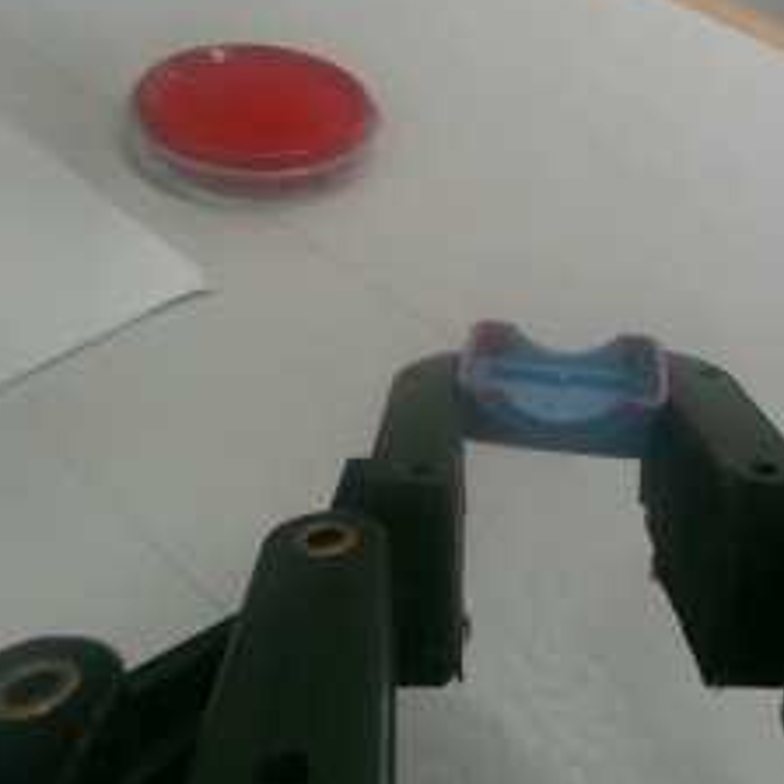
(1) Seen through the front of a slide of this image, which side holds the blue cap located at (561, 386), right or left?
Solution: right
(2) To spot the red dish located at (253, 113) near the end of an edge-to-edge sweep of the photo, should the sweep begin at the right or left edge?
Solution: right
